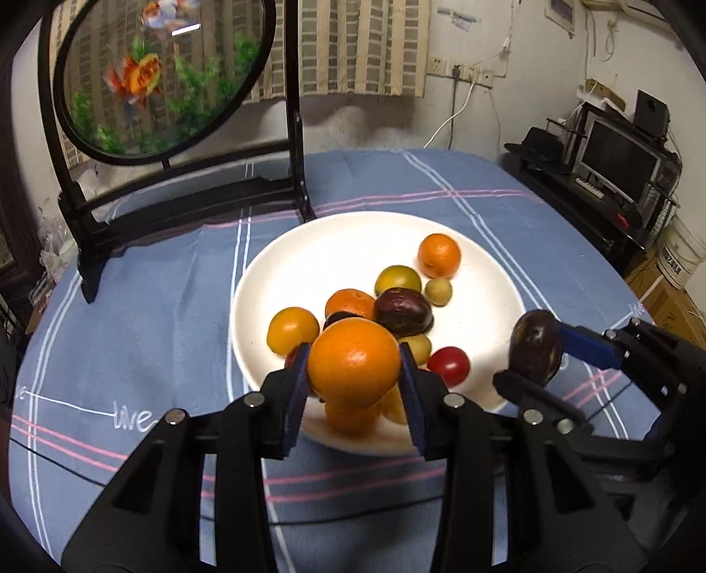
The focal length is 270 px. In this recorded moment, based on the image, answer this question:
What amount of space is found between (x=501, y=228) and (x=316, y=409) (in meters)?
0.325

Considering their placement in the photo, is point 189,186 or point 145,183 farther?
point 189,186

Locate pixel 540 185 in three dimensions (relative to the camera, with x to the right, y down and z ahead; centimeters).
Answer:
(78.0, -39.0, 87.9)

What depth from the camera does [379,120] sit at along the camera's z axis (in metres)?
0.900

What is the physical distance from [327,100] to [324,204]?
693mm

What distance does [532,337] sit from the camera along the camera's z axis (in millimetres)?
105

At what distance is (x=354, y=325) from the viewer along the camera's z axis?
4.14 inches

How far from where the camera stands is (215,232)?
333mm

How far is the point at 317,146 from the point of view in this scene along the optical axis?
928mm

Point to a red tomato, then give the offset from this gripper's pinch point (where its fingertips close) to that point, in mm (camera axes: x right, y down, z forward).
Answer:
[448, 365], offset (69, 26, 47)

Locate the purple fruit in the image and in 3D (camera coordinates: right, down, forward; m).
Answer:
[536,344], at (0.087, 0.031, 0.104)

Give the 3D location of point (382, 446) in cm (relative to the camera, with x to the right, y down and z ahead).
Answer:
(1.8, 9.9, 13.9)

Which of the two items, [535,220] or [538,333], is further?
[535,220]

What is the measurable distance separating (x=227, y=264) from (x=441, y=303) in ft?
0.776

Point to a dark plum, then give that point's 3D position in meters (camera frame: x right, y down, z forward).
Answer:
[404,311], at (0.034, 0.021, 0.177)

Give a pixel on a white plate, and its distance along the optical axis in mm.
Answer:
(309, 247), 284 mm

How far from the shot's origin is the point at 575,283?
0.263 metres

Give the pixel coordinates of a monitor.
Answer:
(618, 159)

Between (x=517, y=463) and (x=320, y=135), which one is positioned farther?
(x=320, y=135)

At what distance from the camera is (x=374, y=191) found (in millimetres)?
390

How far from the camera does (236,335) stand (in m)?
0.189

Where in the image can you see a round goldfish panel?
(163,75)

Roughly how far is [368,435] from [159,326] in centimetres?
22.2
